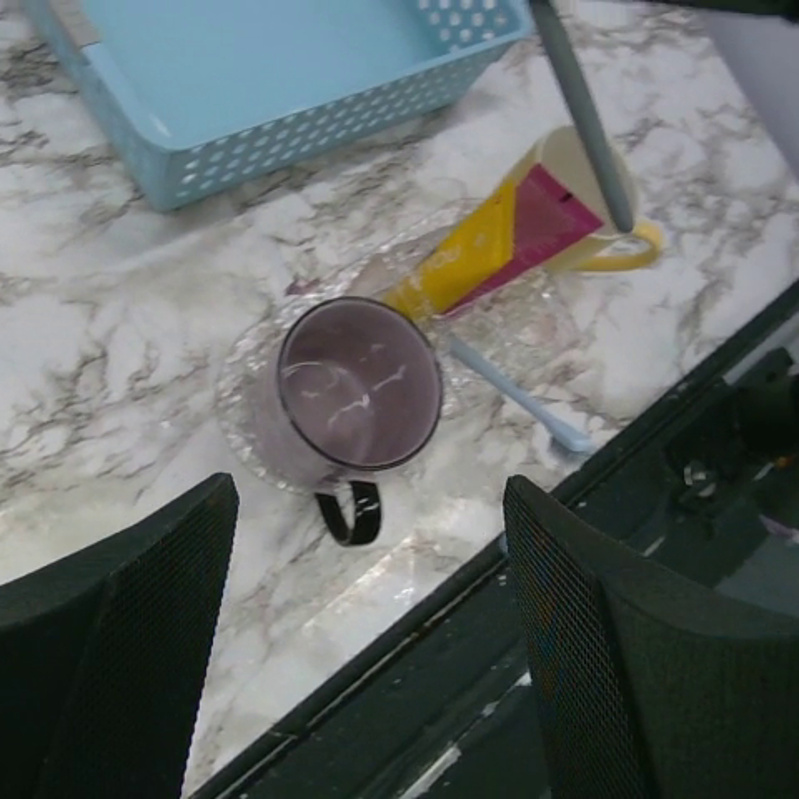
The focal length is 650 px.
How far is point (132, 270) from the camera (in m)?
0.378
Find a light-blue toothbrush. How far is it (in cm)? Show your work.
Position in the image: (518, 400)
Edges: (451, 347), (589, 452)
Span in pixels = sqrt((589 - 451)^2 + (452 - 347)^2) = 173 px
Physical span ≈ 13.3 cm
Distance from the camera = focal length * physical span / span in pixels = 650 * 13.3 / 173 = 50.0 cm
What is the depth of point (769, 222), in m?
0.662
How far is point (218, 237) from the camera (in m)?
0.406
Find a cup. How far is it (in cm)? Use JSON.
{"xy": [357, 405], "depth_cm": 40.2}
